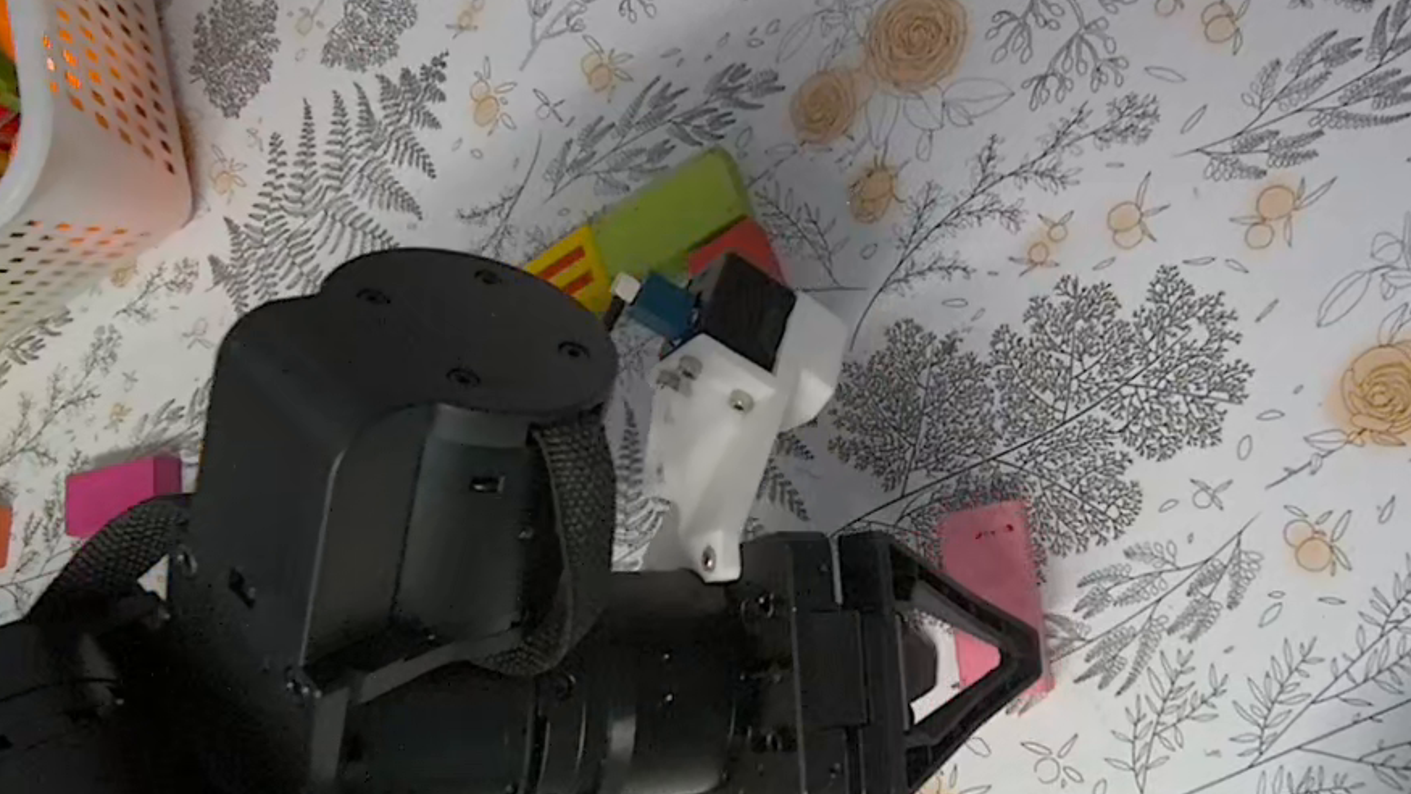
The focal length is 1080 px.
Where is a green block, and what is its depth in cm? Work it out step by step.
Position in the image: (679, 207)
Opposite edges: (604, 265), (742, 181)
Size in pixels = sqrt((742 - 604)**2 + (265 - 181)**2) = 162 px
Physical size ~ 6.3 cm
Distance = focal length * physical size / size in pixels = 1080 * 6.3 / 162 = 42.0 cm
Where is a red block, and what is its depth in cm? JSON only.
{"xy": [990, 555], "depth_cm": 37.4}
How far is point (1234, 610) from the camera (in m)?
0.348
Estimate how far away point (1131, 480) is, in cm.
36.3
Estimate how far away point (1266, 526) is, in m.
0.347
